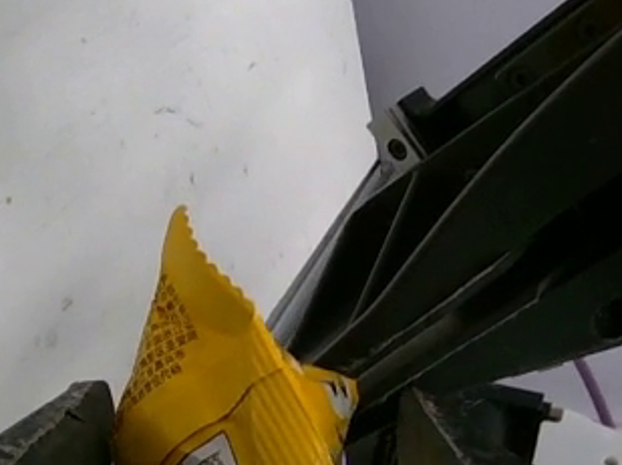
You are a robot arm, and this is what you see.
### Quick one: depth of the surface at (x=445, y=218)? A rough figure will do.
I'd estimate 6 inches.

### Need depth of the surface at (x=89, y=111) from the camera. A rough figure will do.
Its depth is about 12 inches.

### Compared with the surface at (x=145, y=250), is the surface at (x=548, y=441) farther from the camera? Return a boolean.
True

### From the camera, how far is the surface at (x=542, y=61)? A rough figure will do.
Roughly 7 inches from the viewpoint.

